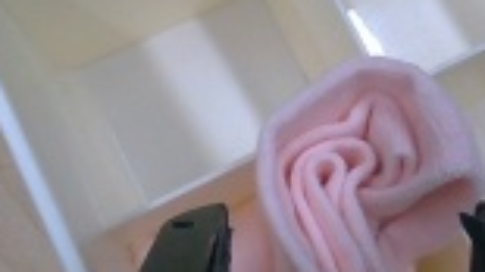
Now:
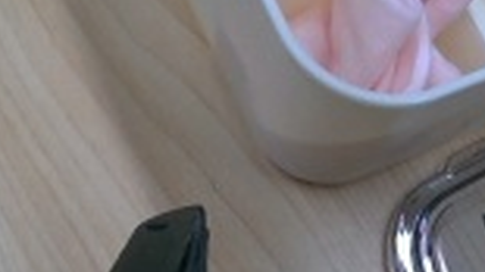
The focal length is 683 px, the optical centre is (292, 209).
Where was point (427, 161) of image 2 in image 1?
out of view
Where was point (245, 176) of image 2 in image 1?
out of view
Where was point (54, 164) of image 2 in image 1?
out of view
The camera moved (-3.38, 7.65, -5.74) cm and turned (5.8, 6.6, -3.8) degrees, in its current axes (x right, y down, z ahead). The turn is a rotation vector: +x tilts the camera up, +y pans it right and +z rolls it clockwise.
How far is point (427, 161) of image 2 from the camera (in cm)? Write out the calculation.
Same point in image 1: out of view, so can't triangulate
Estimated depth ≈ 23.4 cm
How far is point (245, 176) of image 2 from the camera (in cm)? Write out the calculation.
Same point in image 1: out of view, so can't triangulate
Estimated depth ≈ 22.1 cm
